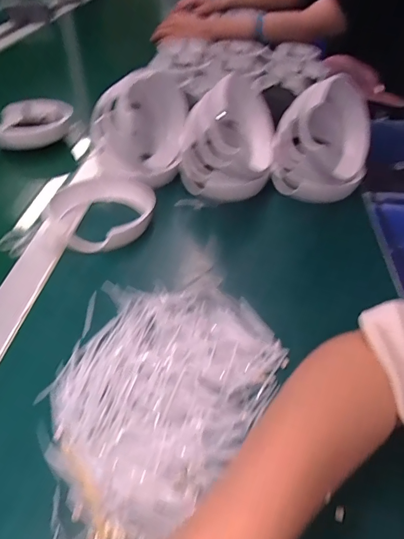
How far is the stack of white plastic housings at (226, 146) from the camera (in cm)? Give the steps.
Edges: (228, 74), (228, 202)
True size ≈ 16.0 cm
Size in pixels = 202 - 74 = 128 px
Focal length ≈ 420 px
Depth = focal length × true size / size in pixels = 420 × 16.0 / 128 = 52.5 cm
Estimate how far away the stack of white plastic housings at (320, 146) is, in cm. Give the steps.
Edges: (331, 76), (331, 202)
True size ≈ 15.6 cm
Size in pixels = 202 - 76 = 126 px
Depth = focal length × true size / size in pixels = 420 × 15.6 / 126 = 52.0 cm
